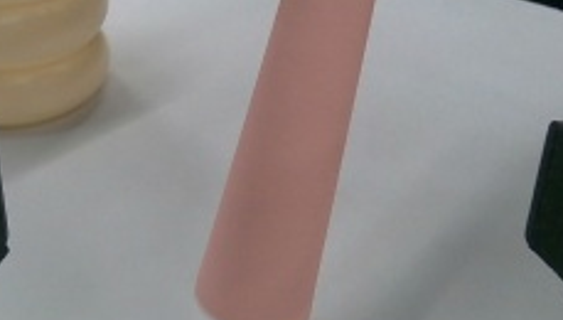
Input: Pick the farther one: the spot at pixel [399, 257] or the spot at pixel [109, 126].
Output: the spot at pixel [109, 126]
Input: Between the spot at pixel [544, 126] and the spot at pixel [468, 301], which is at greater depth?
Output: the spot at pixel [544, 126]
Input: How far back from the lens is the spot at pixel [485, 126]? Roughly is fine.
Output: 321 millimeters
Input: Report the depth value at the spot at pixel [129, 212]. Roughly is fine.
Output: 225 millimeters
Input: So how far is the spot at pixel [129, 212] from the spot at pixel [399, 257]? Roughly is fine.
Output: 115 millimeters
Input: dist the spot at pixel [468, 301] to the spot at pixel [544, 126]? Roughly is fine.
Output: 153 millimeters
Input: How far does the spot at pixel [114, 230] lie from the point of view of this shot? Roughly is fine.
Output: 216 millimeters
